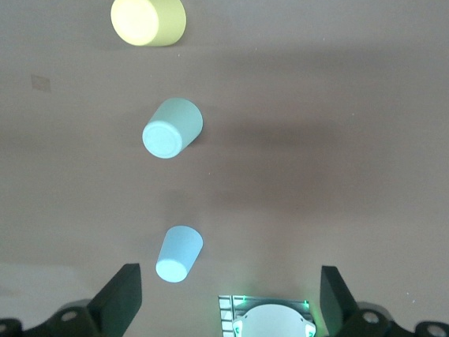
> wrist view, fingers at the yellow cup, up or down?
up
> The yellow cup sideways from the fingers: how far?
4.3 inches left
> Forward distance along the gripper's pointing direction, fingertips to the yellow cup?
roughly 8.2 inches
